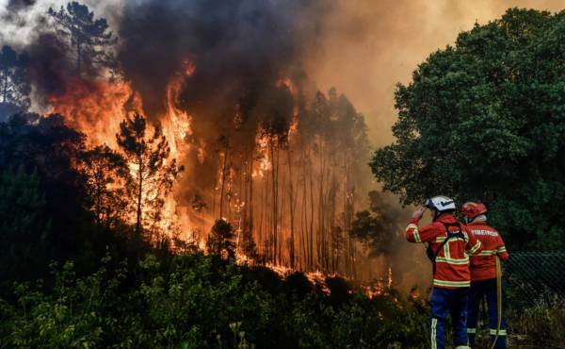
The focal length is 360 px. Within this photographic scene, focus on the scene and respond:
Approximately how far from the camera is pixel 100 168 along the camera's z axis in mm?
34531

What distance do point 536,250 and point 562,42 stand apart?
26.0 feet

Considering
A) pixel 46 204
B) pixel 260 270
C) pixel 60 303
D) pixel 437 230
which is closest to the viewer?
pixel 437 230

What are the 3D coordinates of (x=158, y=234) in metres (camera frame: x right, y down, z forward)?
(-14.80, 7.15, 42.47)

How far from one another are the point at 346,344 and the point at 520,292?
6.21 m

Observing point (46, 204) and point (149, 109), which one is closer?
point (46, 204)

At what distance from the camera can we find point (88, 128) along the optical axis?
46562 millimetres

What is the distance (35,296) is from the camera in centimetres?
656

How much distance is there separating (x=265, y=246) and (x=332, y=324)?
48960 millimetres

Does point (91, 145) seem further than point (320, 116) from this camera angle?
No

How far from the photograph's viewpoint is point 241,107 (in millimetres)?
62688

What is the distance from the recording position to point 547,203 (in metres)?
13.6

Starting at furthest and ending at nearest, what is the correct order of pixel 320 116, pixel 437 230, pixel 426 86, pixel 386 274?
pixel 320 116 → pixel 386 274 → pixel 426 86 → pixel 437 230

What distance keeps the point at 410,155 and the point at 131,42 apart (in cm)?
6115

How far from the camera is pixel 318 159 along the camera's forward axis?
68062mm

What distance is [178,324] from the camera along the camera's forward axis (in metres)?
6.18

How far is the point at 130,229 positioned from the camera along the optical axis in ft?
117

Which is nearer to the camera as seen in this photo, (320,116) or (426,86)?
(426,86)

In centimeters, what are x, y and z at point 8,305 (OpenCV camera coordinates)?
(-560, 266, 725)

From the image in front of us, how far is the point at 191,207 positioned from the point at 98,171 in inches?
919

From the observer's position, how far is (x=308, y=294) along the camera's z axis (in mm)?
9109

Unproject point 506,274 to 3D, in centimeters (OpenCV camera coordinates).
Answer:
(637, 286, 1012)

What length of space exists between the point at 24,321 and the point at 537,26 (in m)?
21.7
